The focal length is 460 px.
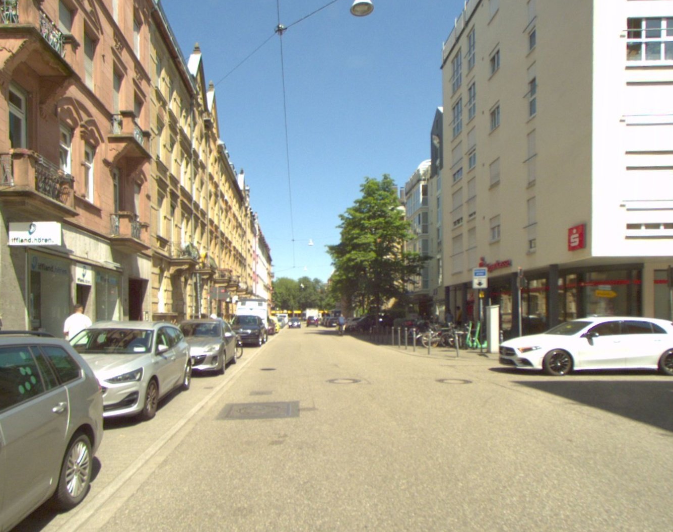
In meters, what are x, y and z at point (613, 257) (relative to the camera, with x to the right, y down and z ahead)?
(8.64, -0.18, 15.61)

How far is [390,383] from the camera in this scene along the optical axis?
35.2 ft

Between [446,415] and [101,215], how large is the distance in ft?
42.8

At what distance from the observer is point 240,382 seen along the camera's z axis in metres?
10.9

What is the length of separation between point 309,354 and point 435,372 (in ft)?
21.8

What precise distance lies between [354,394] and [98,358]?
4.80m

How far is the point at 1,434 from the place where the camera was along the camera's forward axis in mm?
2633

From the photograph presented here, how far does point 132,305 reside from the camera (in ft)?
62.3

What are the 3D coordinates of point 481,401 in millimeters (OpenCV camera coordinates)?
(2646, 2527, 8569)

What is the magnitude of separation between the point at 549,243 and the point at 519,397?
11.5 metres

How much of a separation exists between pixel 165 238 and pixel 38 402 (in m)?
20.3

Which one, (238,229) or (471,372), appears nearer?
(471,372)

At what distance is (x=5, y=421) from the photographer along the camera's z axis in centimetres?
275

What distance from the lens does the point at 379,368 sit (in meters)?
13.8

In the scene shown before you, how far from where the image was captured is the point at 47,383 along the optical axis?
349cm

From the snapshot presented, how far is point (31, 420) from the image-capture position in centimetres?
307

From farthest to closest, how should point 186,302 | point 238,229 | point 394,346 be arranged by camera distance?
point 238,229 → point 186,302 → point 394,346

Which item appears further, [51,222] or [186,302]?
[186,302]

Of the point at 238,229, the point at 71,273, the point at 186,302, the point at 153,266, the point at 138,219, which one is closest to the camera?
the point at 71,273

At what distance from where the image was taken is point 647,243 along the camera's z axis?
51.7 feet

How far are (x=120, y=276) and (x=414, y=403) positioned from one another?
12481 mm

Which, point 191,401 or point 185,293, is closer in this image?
point 191,401

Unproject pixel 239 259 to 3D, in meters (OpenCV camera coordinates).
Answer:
(-11.25, -0.68, 51.34)
